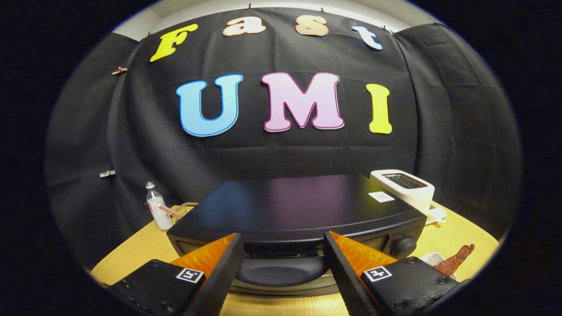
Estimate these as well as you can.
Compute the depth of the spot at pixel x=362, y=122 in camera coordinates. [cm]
72.9 cm
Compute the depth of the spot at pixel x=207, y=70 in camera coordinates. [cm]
61.1 cm
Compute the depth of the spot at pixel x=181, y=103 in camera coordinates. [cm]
61.9 cm
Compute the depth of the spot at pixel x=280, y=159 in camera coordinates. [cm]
70.2 cm
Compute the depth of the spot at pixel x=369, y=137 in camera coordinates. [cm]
73.9 cm
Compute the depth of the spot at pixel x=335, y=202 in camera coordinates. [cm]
21.7 cm
